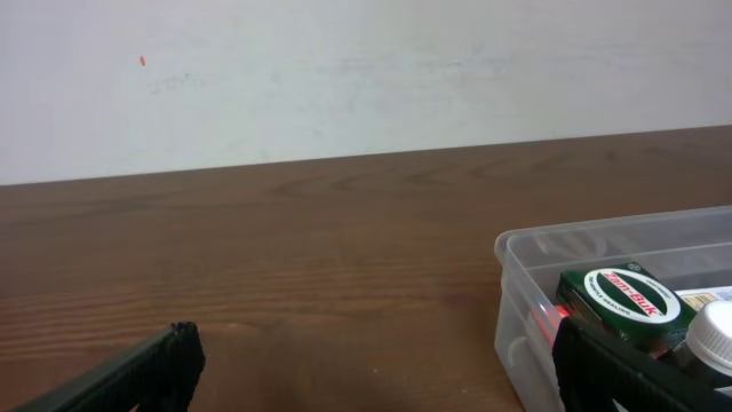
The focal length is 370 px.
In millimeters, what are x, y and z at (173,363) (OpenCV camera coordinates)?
(-44, 35, 82)

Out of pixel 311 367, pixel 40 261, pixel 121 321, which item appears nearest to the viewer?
pixel 311 367

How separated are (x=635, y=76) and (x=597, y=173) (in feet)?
0.696

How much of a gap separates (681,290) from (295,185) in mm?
441

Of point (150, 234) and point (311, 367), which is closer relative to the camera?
point (311, 367)

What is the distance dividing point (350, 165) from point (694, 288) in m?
0.434

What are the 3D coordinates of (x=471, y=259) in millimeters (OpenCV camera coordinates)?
(106, 54, 384)

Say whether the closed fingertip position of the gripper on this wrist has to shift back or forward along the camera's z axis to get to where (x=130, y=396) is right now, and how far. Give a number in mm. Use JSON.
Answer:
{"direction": "back", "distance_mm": 26}

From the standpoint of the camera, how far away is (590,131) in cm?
65.5

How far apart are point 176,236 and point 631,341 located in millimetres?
439

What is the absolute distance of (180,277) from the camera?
1.214 feet

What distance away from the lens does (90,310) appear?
1.093 feet

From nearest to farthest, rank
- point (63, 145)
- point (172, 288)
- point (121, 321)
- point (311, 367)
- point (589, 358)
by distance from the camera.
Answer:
point (589, 358) → point (311, 367) → point (121, 321) → point (172, 288) → point (63, 145)

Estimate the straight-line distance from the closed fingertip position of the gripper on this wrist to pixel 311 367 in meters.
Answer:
0.208

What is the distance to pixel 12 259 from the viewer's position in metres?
0.403

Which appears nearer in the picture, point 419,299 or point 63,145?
point 419,299

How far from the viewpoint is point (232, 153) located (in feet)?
1.906

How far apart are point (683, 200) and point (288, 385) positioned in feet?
1.722

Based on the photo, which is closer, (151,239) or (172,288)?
(172,288)

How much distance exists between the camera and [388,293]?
34.4 cm

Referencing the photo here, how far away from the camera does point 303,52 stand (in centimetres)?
52.0

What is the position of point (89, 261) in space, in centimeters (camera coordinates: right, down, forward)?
(-30.0, 5.9, 39.5)

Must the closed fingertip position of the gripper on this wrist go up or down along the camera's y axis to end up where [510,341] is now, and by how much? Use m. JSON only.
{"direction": "down", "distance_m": 0.060}

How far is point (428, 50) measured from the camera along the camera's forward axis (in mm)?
544

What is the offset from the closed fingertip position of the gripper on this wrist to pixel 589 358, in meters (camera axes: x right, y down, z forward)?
(0.049, -0.001, -0.016)

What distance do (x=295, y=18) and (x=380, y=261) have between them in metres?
0.347

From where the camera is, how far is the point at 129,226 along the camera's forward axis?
1.486ft
